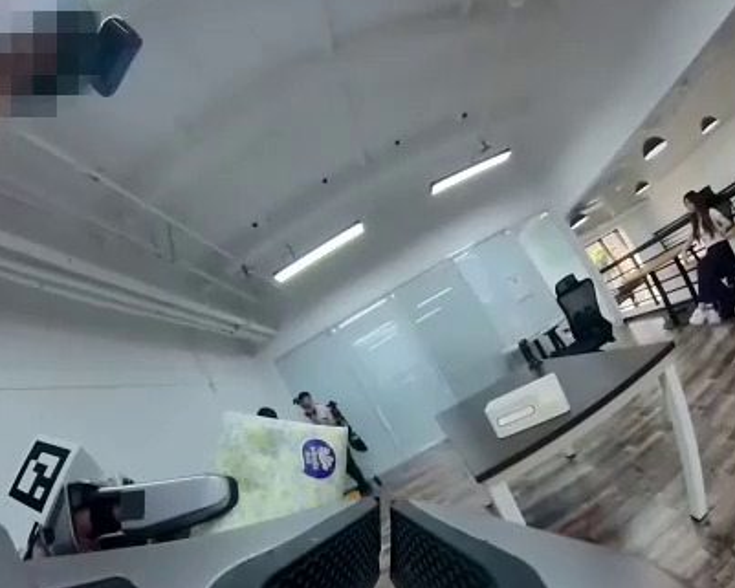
At what distance from the camera does point x=277, y=207 appear?
Answer: About 3.63 meters.
Depth estimate for the small white container at x=528, y=411, please.
Answer: Depth: 0.71 meters.
Point x=475, y=136 — depth?
Answer: It's roughly 3.84 meters from the lens.
Please determine whether point x=191, y=312 is closer to the camera than point x=475, y=315. Yes or no?
Answer: Yes.
Find the distance between point x=165, y=411 and the camera.
Answer: About 2.09 meters.
